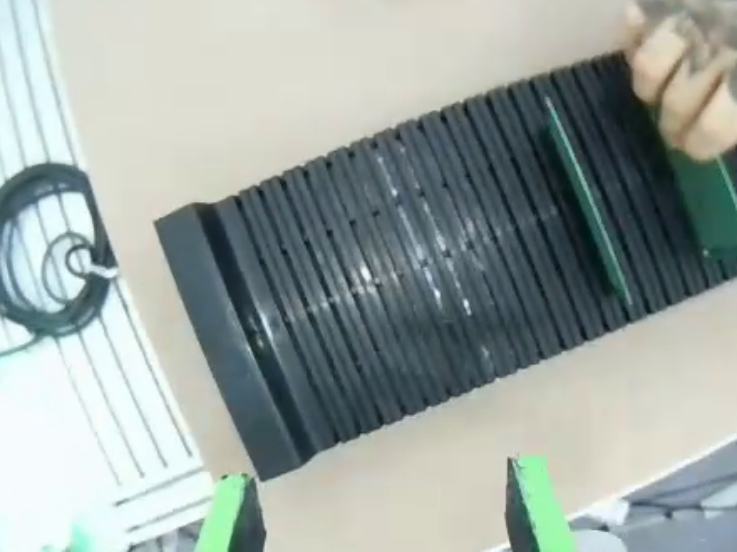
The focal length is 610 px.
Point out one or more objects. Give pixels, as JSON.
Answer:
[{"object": "boards", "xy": [585, 201]}]

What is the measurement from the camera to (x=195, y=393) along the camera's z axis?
0.412 metres

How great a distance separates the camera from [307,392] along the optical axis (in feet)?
1.251

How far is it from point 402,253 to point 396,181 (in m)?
0.046

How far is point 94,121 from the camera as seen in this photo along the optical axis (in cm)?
42.5

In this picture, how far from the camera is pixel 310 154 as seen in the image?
411mm

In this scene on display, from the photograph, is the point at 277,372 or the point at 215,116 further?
the point at 215,116

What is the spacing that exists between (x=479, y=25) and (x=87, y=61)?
0.300m

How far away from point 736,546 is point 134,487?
4.867 ft

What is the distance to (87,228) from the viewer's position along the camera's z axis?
56.9 centimetres

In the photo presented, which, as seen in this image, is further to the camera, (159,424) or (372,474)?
(159,424)

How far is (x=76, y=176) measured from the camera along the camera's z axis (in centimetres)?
56.6

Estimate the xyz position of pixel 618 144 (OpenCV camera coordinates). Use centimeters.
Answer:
(16.5, -9.1, 37.7)

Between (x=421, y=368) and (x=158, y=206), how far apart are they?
0.218 metres

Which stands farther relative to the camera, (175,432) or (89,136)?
(175,432)

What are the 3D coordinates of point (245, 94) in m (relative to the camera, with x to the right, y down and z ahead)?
(-0.089, -0.130, 0.416)

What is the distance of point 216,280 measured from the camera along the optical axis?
1.201 ft

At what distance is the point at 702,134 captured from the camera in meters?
0.276
